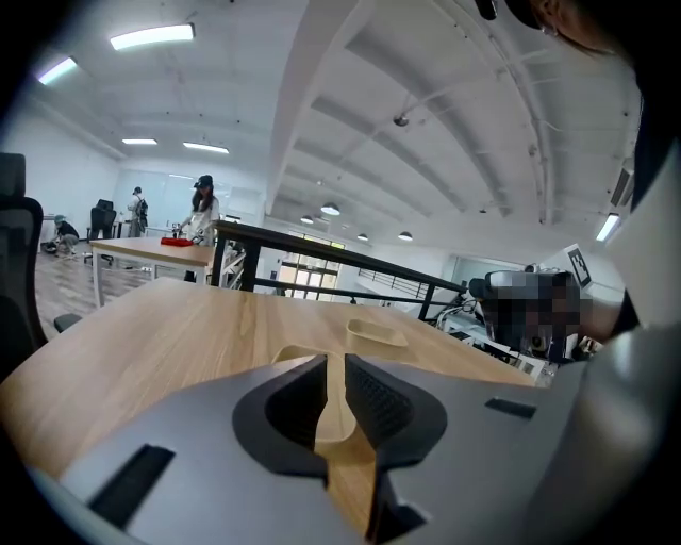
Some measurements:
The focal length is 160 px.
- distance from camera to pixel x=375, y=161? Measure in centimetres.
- About 368.2 centimetres
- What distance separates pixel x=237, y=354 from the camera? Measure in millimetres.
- About 261 millimetres
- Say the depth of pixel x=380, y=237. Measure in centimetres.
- About 775.3 centimetres
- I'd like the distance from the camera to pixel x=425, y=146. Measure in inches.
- About 106.9 inches
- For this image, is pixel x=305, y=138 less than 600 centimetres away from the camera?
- Yes
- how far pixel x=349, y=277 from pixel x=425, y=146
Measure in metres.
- About 6.419 metres
